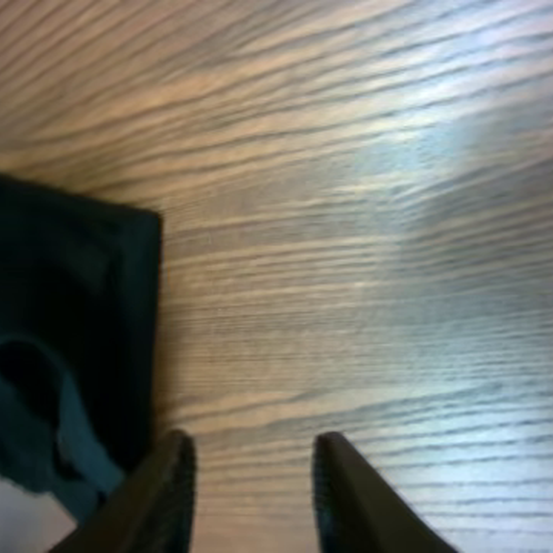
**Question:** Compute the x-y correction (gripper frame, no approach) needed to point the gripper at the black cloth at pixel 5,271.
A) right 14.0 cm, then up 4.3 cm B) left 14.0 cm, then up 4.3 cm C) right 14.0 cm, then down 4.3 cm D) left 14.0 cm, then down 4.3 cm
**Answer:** D) left 14.0 cm, then down 4.3 cm

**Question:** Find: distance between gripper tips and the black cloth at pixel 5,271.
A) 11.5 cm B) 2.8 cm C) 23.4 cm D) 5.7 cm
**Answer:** C) 23.4 cm

